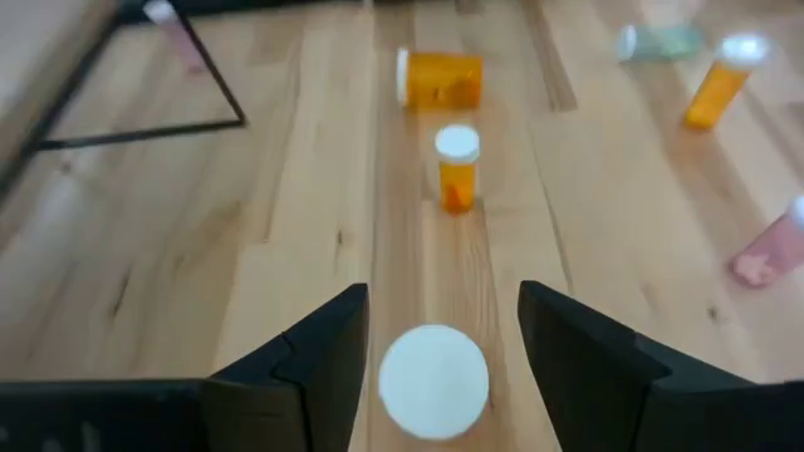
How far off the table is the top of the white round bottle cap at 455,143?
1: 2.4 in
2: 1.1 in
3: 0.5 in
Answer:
1: 2.4 in
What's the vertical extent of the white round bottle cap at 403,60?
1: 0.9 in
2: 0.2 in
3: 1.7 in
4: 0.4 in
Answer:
3: 1.7 in
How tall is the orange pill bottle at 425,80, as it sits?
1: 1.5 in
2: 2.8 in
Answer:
1: 1.5 in
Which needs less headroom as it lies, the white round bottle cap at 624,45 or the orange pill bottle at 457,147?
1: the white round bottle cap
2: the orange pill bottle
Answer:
1: the white round bottle cap
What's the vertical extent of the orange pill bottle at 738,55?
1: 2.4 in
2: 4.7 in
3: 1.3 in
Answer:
1: 2.4 in
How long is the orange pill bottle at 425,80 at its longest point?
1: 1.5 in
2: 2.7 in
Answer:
2: 2.7 in
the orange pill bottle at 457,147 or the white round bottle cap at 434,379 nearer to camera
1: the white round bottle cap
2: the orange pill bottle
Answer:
1: the white round bottle cap
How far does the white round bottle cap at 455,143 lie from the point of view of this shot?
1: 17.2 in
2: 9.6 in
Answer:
2: 9.6 in
